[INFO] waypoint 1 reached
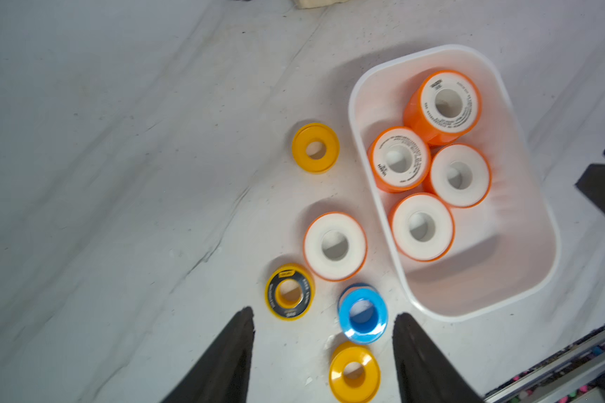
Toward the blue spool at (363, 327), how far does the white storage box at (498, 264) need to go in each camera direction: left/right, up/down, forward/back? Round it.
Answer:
0.16 metres to the left, then 0.06 metres down, then 0.02 metres back
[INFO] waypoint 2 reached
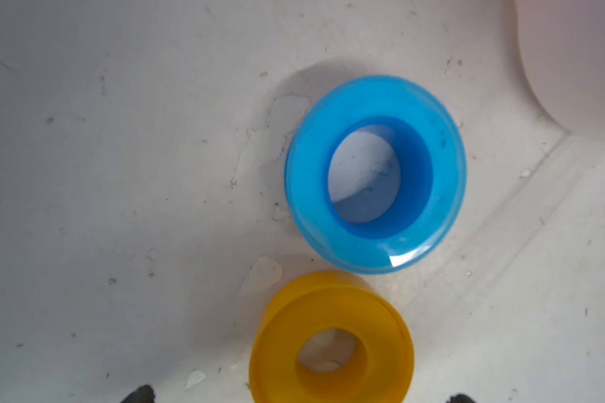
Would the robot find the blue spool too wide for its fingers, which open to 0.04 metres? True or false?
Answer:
True
